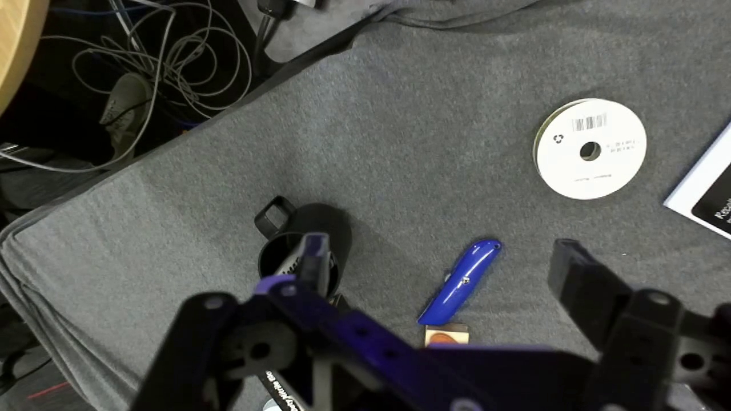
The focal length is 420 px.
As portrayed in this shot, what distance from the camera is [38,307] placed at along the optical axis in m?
0.60

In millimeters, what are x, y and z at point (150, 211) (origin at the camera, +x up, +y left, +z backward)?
(-5, 272, -533)

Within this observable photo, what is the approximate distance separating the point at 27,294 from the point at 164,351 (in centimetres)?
66.9

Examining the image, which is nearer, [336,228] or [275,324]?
[275,324]

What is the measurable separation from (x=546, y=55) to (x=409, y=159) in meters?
0.17

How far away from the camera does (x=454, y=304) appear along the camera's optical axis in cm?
50.3

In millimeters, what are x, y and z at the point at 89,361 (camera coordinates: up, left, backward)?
(-226, 403, -614)

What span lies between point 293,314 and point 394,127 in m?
0.37

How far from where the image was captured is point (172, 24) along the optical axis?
1.21m

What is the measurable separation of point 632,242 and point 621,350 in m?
0.45

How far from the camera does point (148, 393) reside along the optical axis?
79 mm

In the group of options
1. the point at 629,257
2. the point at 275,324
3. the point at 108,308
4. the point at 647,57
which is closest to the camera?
the point at 275,324

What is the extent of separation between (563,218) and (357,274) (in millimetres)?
249

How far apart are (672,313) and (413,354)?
0.243ft

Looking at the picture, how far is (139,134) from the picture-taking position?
130.1cm

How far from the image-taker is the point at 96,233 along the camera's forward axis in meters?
0.55

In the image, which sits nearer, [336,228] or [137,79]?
[336,228]

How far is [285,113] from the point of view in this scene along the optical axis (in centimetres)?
46.7

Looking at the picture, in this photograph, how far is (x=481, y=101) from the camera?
434 mm

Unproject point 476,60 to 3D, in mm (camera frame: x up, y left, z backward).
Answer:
(148, -112, -421)

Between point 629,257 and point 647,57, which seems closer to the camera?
point 647,57

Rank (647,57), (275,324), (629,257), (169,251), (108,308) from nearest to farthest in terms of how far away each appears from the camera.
(275,324), (647,57), (629,257), (169,251), (108,308)

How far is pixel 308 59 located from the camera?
1.473 feet
